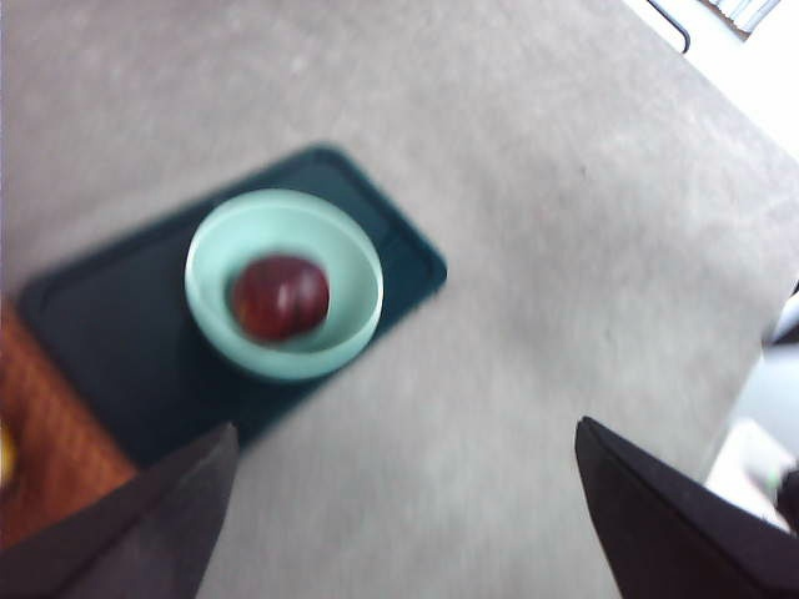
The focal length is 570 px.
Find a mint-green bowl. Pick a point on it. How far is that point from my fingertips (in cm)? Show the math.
Where the fingertips would meet: pixel (413, 436), depth ≈ 12.3 cm
Mint-green bowl: pixel (259, 224), depth ≈ 38.2 cm
Ahead = object depth − fingertip depth = 38.2 − 12.3 = 25.9 cm
Right of the fingertips ≈ -10.2 cm
Down from the fingertips ≈ -8.1 cm
Distance = √(ahead² + right² + down²) = √(25.9² + (-10.2)² + (-8.1)²) = 29.0 cm
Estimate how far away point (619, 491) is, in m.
0.100
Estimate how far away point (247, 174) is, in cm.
45.4
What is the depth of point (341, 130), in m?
0.513
